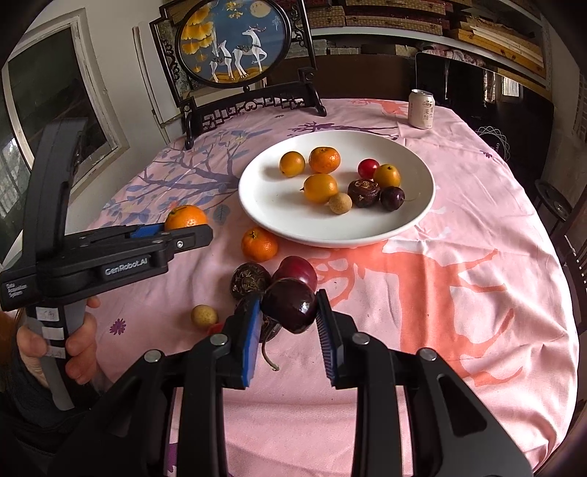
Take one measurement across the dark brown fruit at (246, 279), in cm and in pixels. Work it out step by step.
True size ≈ 3.8 cm
Edge pixels: (230, 286), (268, 272)
Size in the image = √((268 − 230)² + (286 − 272)²) = 40 px
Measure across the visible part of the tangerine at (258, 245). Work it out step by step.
True size ≈ 3.9 cm
Edge pixels: (242, 237), (276, 254)
Size in the image = √((276 − 242)² + (254 − 237)²) = 38 px
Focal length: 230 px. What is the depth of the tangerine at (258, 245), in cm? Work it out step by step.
Distance from the camera = focal length × true size ÷ size in the image = 230 × 3.9 ÷ 38 = 23.6 cm
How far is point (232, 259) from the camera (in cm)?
24.5
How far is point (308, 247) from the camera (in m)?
0.24
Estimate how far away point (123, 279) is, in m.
0.10
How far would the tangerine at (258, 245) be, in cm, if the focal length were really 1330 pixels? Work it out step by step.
Distance from the camera = focal length × true size ÷ size in the image = 1330 × 3.9 ÷ 38 = 136.5 cm
